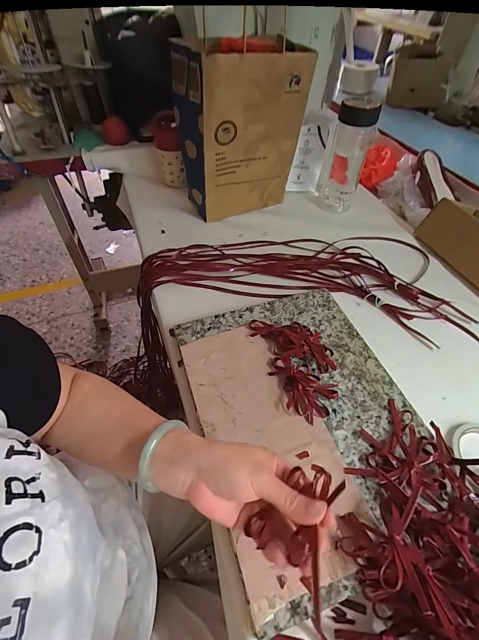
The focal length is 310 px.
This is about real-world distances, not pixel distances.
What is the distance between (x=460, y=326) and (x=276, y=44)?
2.093 feet

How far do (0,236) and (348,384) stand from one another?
2.13 metres

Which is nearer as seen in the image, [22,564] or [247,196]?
[22,564]

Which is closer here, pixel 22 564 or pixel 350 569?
pixel 22 564

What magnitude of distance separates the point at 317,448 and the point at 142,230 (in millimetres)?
602

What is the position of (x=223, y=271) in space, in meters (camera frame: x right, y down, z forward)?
(-0.030, -0.092, 0.596)

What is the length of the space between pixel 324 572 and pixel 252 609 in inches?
3.02

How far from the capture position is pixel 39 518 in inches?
8.12

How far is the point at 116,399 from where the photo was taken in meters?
0.35

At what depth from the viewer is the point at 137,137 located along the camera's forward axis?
0.84 metres

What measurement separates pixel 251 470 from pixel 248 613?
149mm

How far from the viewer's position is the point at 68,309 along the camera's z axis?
147.8 centimetres

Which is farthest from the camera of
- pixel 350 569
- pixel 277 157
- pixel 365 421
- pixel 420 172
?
pixel 420 172

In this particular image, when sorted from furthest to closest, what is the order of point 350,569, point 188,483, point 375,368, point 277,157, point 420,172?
point 420,172
point 277,157
point 375,368
point 350,569
point 188,483

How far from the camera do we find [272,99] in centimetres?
60.2

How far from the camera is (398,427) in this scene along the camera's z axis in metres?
0.40

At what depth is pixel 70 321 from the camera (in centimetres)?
142.7

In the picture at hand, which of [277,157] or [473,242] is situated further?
[277,157]

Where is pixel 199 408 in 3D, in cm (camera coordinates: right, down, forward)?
(-5.4, 11.8, 41.8)

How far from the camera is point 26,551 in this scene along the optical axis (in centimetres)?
19.4

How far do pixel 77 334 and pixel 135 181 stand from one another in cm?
83.1

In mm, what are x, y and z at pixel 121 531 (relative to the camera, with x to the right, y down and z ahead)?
(-138, 247, 364)

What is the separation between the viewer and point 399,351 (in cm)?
51.9
